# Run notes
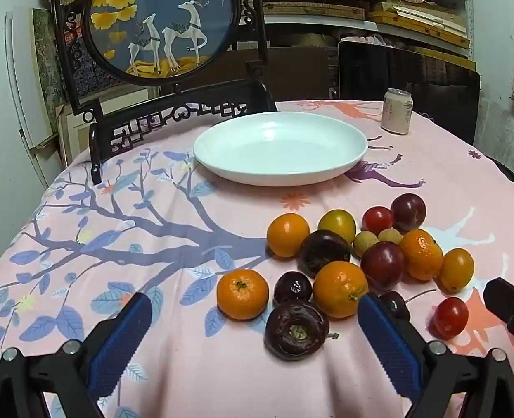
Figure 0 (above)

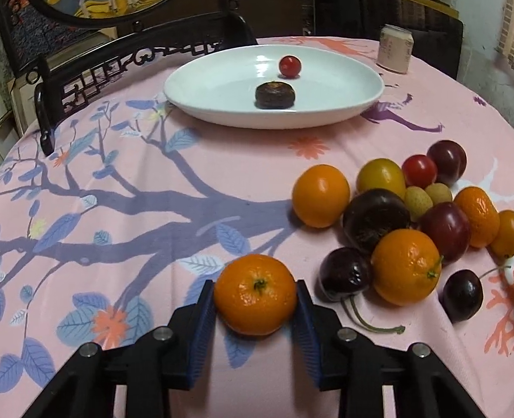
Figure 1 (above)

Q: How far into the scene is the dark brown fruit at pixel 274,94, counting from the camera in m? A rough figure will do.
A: 0.23
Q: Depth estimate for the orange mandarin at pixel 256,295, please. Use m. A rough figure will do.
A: 0.10
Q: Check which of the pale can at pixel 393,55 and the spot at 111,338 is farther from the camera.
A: pale can at pixel 393,55
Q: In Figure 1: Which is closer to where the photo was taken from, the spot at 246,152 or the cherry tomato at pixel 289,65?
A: spot at 246,152
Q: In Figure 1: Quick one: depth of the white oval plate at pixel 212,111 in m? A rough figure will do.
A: 0.19
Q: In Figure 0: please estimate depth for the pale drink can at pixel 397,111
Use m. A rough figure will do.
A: 0.43
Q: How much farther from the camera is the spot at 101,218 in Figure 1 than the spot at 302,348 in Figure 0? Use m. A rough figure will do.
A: 0.03
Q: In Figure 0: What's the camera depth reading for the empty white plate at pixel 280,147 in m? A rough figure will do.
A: 0.40
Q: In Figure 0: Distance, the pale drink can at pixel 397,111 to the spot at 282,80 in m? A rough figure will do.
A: 0.81
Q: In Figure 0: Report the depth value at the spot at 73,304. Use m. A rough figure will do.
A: 0.18
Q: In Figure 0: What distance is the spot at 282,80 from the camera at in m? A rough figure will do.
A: 1.11
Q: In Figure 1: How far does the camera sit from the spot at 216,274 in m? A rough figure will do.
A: 0.14
